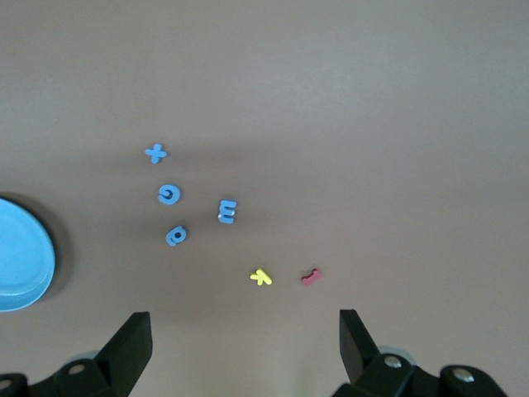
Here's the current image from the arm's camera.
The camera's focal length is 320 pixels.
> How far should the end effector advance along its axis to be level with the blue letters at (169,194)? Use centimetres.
roughly 34.4 cm
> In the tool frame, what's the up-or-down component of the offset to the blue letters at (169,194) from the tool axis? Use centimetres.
up: 2.8 cm
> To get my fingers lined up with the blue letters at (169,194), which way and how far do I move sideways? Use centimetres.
left: 13.7 cm
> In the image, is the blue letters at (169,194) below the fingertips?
no
